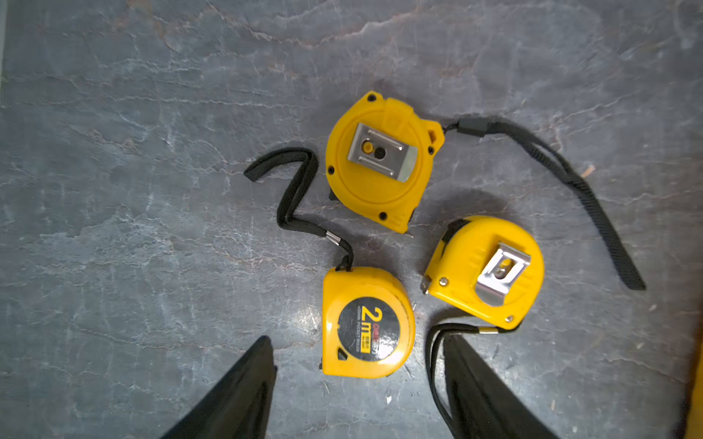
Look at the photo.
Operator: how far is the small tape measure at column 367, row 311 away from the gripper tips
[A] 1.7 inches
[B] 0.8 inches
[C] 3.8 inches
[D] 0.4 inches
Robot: A
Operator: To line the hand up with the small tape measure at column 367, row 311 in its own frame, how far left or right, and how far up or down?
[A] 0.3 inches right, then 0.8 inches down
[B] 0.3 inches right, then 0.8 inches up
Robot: A
